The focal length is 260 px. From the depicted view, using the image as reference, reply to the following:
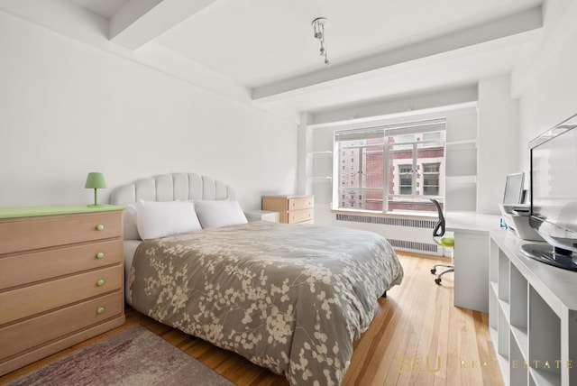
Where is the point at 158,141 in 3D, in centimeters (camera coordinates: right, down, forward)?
(-148, -59, 293)

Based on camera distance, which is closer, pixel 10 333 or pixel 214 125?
pixel 10 333

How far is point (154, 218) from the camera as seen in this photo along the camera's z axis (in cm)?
242

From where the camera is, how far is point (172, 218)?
2.54m

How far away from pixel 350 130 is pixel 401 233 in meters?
2.22

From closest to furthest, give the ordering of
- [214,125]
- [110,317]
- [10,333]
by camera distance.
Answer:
[10,333] → [110,317] → [214,125]

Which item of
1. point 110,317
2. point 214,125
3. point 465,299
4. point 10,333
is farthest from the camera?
point 214,125

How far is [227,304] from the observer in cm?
161

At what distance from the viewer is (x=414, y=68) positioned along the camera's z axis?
9.90ft

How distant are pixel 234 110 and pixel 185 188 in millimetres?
1480

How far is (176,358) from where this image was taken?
1.65 m

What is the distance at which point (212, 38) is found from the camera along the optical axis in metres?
2.66

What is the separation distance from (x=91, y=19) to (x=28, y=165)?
141cm

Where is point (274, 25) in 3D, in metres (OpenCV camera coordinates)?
(-0.13, -1.58, 2.44)

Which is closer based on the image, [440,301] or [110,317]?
[110,317]

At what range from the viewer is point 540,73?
98.7 inches

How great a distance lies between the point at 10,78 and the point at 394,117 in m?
4.82

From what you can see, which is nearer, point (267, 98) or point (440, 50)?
point (440, 50)

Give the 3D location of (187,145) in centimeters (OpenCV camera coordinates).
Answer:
(-127, -60, 325)

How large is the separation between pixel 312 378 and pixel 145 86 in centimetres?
309

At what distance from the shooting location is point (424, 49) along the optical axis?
2666mm

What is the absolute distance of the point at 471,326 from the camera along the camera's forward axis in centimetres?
205

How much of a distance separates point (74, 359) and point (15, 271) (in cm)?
65
